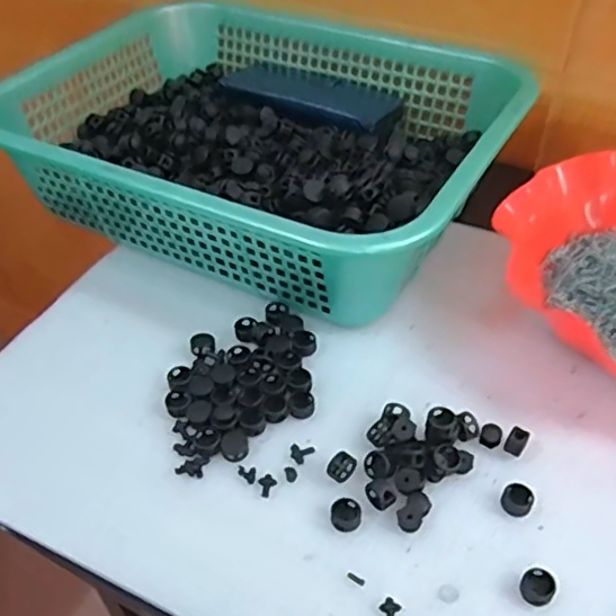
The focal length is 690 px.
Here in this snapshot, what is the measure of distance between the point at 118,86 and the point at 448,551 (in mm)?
527

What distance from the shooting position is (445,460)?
40.3 centimetres

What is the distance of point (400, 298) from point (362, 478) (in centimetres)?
15.8

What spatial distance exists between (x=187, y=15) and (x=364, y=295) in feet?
1.28

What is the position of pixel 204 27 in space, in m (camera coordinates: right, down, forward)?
(-0.104, -0.282, 0.708)

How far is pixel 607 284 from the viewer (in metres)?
0.50

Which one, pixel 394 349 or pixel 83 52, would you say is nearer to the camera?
pixel 394 349

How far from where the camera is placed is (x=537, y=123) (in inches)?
25.10

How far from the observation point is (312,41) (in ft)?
2.22

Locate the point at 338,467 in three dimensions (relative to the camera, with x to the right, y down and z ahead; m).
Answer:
(0.018, 0.095, 0.408)

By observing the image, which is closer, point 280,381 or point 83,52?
point 280,381

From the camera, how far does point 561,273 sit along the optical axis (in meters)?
0.50

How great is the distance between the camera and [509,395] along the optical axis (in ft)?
1.49

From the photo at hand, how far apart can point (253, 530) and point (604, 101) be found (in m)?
0.47

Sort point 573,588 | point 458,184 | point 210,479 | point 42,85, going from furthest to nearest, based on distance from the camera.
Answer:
1. point 42,85
2. point 458,184
3. point 210,479
4. point 573,588

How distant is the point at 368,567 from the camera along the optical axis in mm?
371

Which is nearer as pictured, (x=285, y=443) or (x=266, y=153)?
(x=285, y=443)

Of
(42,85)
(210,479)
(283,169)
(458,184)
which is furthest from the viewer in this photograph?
(42,85)

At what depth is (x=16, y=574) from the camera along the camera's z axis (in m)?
1.13

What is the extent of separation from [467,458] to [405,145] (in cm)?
27.7

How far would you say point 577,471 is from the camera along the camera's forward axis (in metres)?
0.41

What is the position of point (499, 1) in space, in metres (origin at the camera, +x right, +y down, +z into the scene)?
(0.161, -0.257, 0.590)

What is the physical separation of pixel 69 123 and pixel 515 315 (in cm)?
42.7
